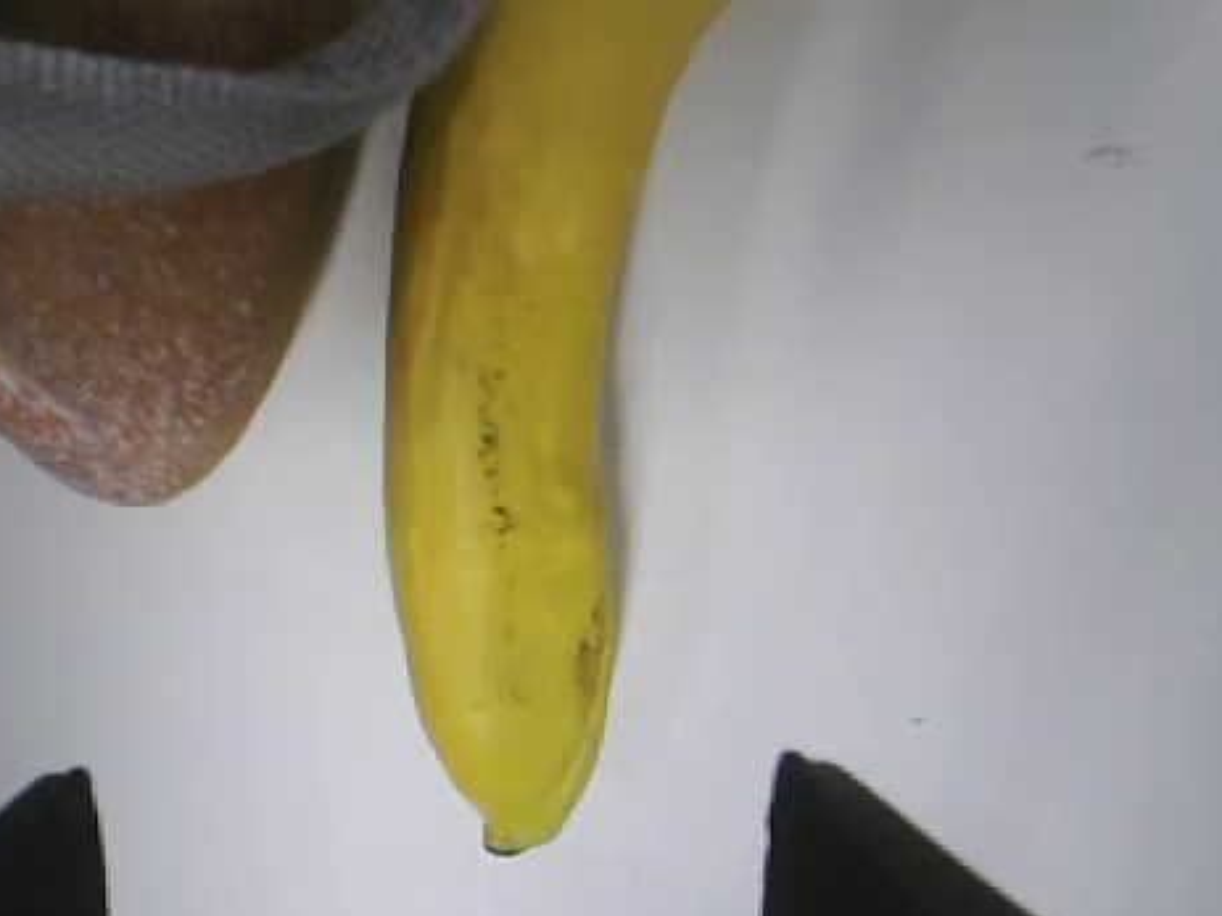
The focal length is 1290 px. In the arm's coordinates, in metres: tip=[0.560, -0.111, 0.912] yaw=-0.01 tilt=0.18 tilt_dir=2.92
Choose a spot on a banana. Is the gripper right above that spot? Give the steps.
Banana: at (502, 450)
Going straight down, the gripper lands at: (513, 544)
Gap right in the picture ~ -0.002 m
Gap up in the picture ~ 0.015 m
Picture right, in the arm's axes = (cos(yaw), sin(yaw)) = (cos(-0.01), sin(-0.01)) = (1.000, -0.010)
Picture up, in the arm's axes = (-sin(yaw), cos(yaw)) = (0.010, 1.000)
Move = gap right * picture right + gap up * picture up = -0.002 * (1.000, -0.010) + 0.015 * (0.010, 1.000) = (-0.002, 0.015) m
New position = tip + move = (0.560, -0.111) + (-0.002, 0.015) = (0.558, -0.096) m
Length of the move = sqrt((-0.002)**2 + 0.015**2) = 0.015 m
Lined up (within 0.02 m)? 0.015 < 0.02, so yes
